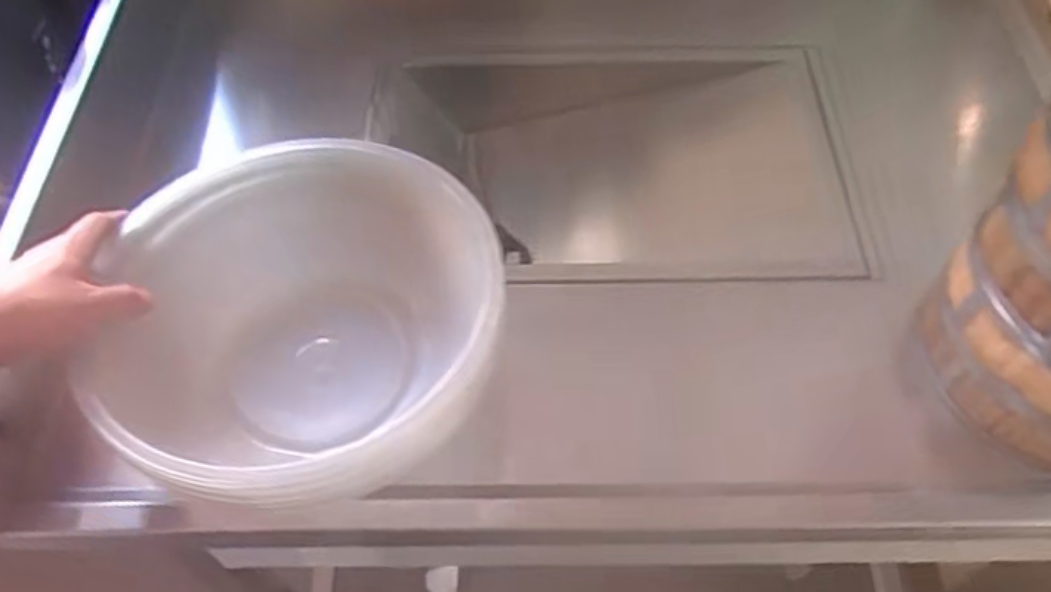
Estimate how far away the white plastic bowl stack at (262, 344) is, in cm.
67.3
